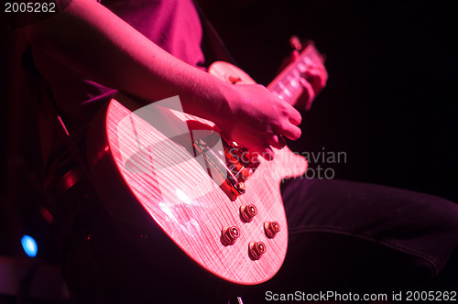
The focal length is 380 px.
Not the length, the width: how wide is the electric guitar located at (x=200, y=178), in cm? The width of the electric guitar located at (x=200, y=178) is 30.4 cm.
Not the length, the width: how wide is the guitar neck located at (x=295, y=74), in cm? The width of the guitar neck located at (x=295, y=74) is 6.3 cm.
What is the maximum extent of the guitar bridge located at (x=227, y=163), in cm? The object referred to as the guitar bridge located at (x=227, y=163) is roughly 9.6 cm long.
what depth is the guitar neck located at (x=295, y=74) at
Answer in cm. Along the camera's viewing axis, the guitar neck located at (x=295, y=74) is 96.9 cm out.
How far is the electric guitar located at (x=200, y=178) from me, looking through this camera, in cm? Seen from the camera, the electric guitar located at (x=200, y=178) lies at a depth of 49.6 cm.
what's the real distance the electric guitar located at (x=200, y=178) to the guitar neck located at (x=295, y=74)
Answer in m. Measured in 3D, the distance from the electric guitar located at (x=200, y=178) to the guitar neck located at (x=295, y=74) is 0.566 m.
